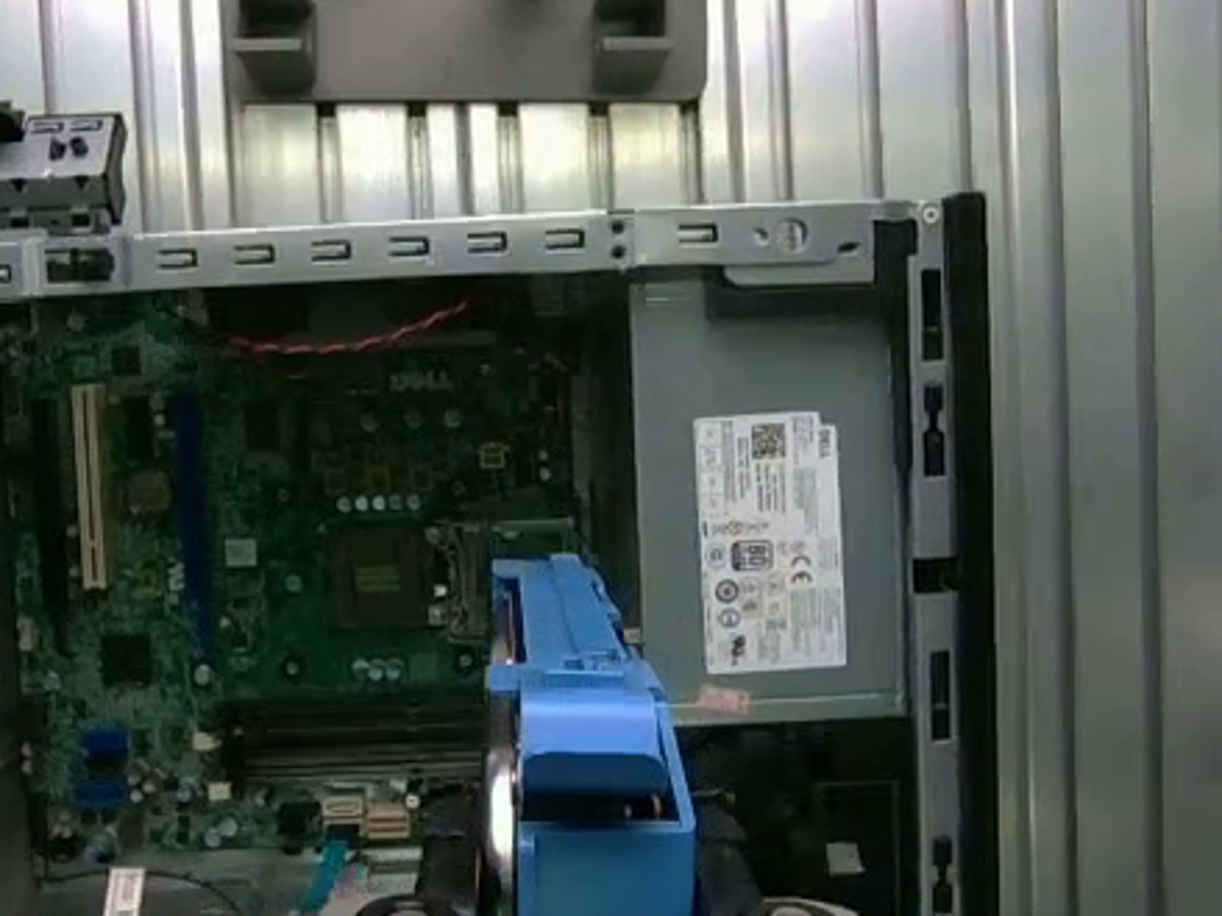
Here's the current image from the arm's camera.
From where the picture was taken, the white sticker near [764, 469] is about 0.328 meters away.
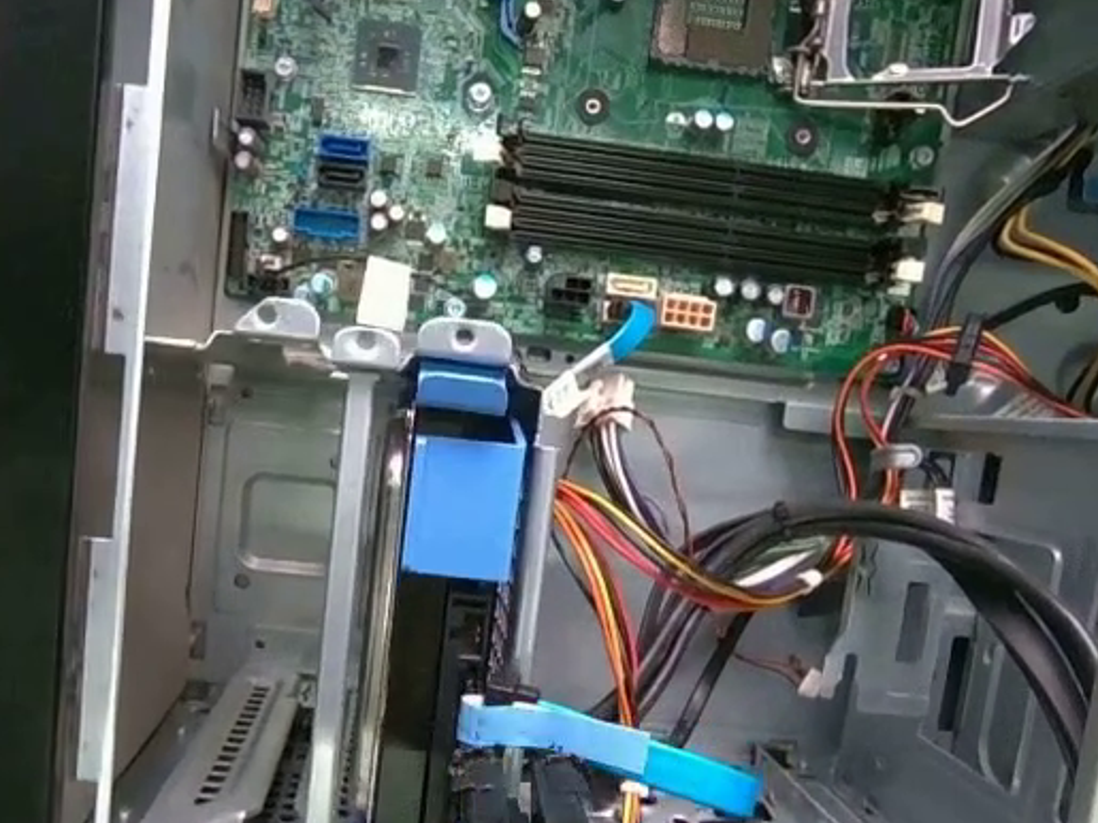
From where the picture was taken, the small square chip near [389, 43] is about 0.287 meters away.
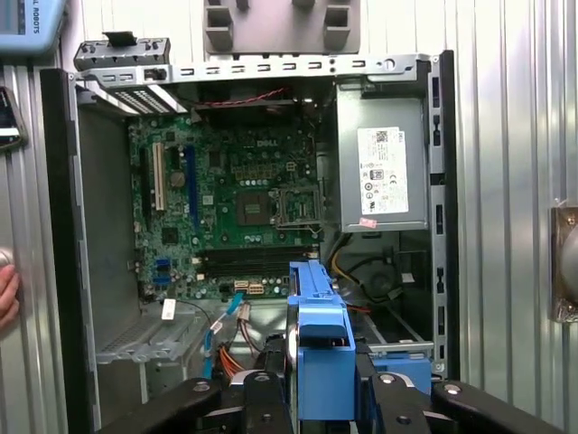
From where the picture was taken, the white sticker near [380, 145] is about 0.323 meters away.
